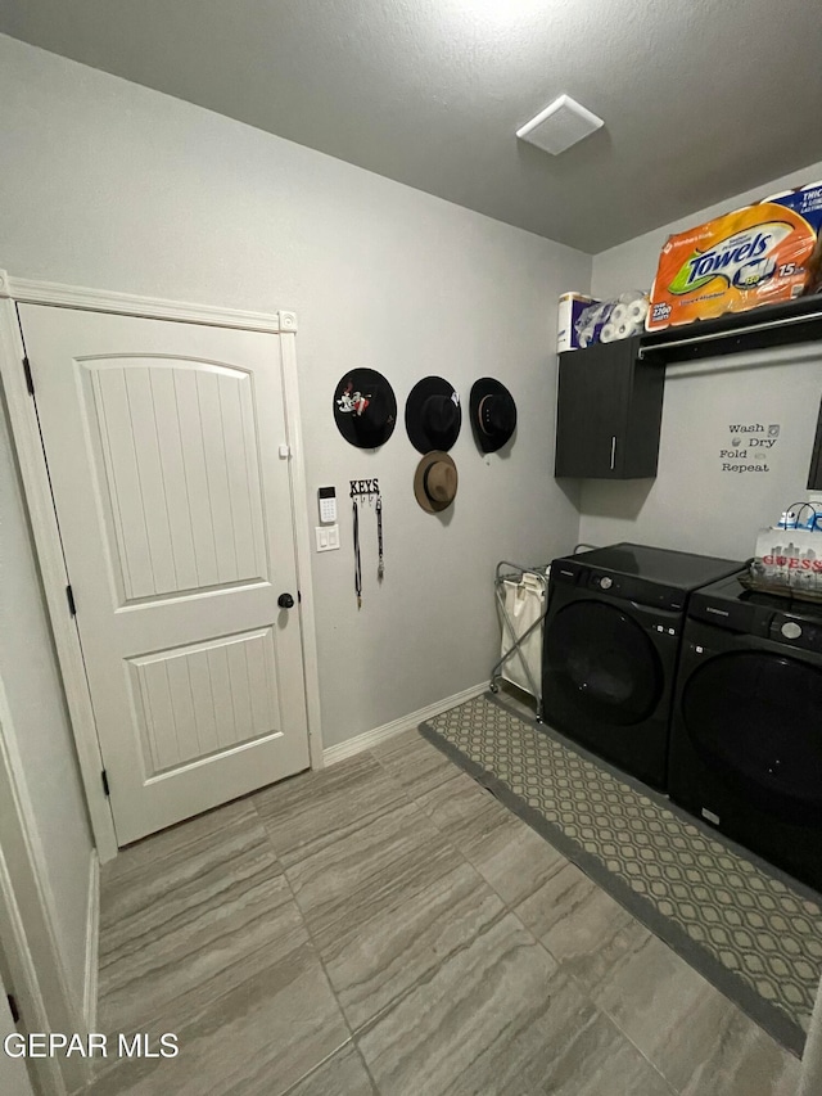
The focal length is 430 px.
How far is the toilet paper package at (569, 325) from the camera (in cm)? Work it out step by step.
Edges: (583, 294), (557, 353)
Physical size ≈ 38.9 cm
Size in the image = sqrt((583 - 557)^2 + (353 - 294)^2) = 64 px
Distance = focal length * physical size / size in the image = 430 * 38.9 / 64 = 261.4 cm
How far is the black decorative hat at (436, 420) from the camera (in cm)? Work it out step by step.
Edges: (432, 376), (432, 452)
Physical size ≈ 39.5 cm
Size in the image = 452 - 376 = 76 px
Distance = focal length * physical size / size in the image = 430 * 39.5 / 76 = 223.5 cm
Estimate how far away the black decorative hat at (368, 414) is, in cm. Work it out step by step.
Edges: (364, 368), (364, 450)
Physical size ≈ 39.2 cm
Size in the image = 450 - 368 = 82 px
Distance = focal length * physical size / size in the image = 430 * 39.2 / 82 = 205.6 cm
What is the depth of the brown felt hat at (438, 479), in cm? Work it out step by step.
Edges: (435, 451), (435, 515)
Physical size ≈ 34.5 cm
Size in the image = 515 - 451 = 64 px
Distance = focal length * physical size / size in the image = 430 * 34.5 / 64 = 231.8 cm
